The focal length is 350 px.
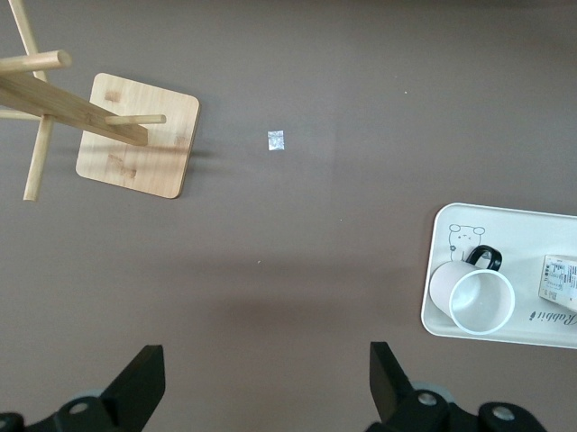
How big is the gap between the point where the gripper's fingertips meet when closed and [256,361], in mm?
447

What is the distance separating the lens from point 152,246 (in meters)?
0.554

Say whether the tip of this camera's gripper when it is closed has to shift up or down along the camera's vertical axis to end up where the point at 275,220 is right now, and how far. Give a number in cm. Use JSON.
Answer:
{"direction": "up", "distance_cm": 6.2}

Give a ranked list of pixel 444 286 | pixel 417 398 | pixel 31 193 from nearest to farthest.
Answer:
pixel 417 398
pixel 31 193
pixel 444 286

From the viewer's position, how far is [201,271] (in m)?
0.560

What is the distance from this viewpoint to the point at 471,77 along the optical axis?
549 mm

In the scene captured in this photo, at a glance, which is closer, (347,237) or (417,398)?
(417,398)

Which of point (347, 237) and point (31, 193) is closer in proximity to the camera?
point (31, 193)

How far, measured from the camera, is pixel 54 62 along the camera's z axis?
0.209m

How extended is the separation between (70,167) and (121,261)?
0.542 ft

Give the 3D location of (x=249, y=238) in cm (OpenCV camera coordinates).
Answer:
(-6.7, 2.9, 55.8)

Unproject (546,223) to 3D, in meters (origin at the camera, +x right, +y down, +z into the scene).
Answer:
(0.420, 0.006, 0.570)

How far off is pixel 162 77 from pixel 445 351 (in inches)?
25.07

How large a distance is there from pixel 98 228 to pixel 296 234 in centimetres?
31.3

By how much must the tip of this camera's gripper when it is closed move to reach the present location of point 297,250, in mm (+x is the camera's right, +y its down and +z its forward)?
(19, -13, 398)

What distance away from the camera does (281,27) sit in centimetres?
53.4

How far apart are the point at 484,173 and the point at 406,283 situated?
0.721 ft

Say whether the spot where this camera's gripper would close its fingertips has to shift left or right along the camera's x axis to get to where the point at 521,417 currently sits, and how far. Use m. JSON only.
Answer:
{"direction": "right", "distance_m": 0.072}

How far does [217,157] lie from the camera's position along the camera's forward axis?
54.6cm

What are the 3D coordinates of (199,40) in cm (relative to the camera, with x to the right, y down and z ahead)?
(-14.1, -27.6, 53.2)

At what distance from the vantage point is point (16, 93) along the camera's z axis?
0.259 m

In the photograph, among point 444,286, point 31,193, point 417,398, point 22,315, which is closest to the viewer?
point 417,398

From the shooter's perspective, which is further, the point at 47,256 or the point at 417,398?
the point at 47,256

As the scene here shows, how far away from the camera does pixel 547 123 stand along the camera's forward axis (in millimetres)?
558

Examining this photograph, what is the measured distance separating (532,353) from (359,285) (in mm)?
323

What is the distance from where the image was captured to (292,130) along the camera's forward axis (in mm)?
547

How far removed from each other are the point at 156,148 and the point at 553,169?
2.084 feet
